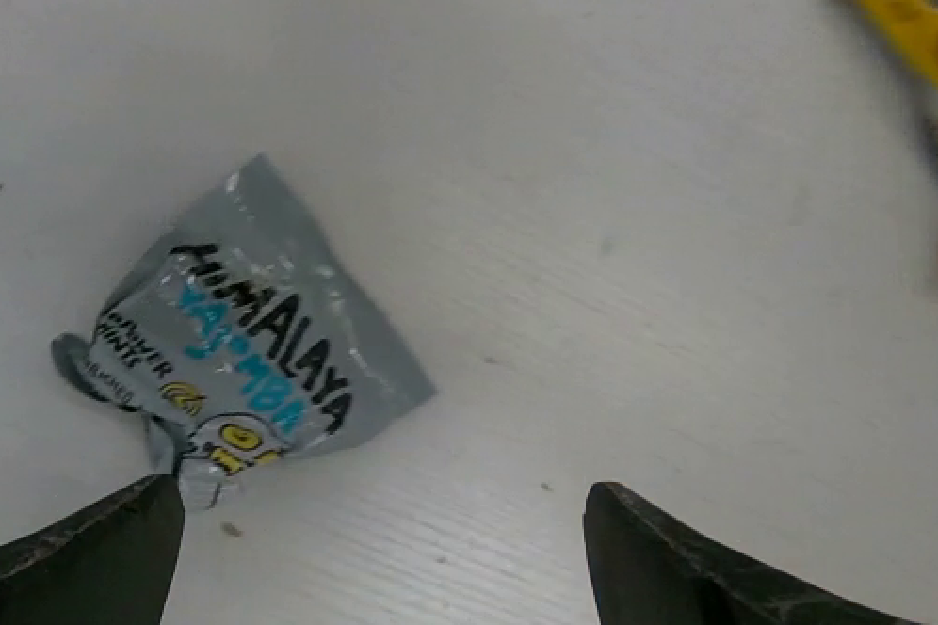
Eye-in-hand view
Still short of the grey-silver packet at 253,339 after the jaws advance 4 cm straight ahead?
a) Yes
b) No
a
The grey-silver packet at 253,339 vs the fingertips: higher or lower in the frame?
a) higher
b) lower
a
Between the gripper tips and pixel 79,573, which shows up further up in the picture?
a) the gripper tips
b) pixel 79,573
a
